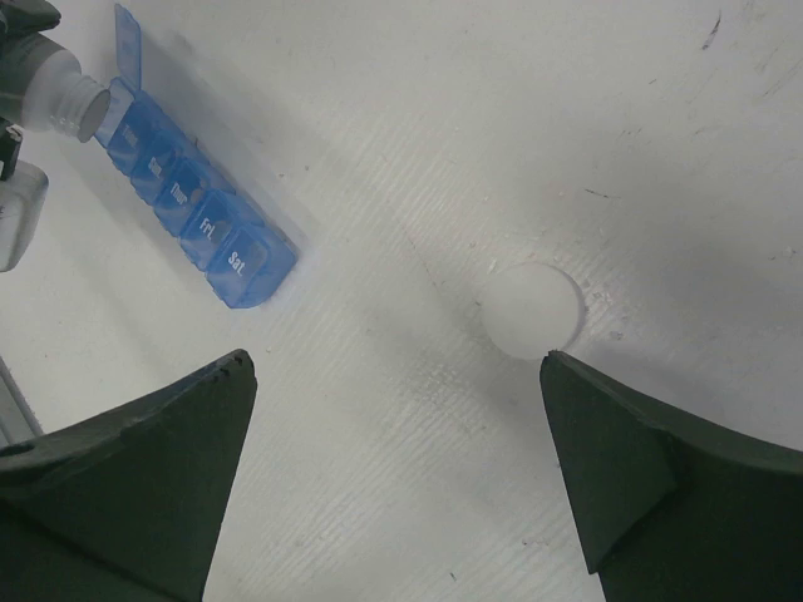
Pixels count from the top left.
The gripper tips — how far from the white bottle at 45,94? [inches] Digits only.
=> 9.8
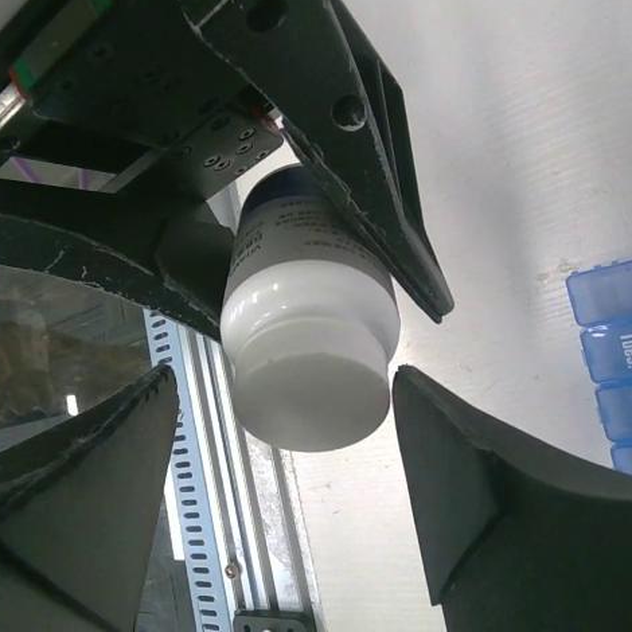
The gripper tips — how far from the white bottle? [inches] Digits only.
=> 1.2
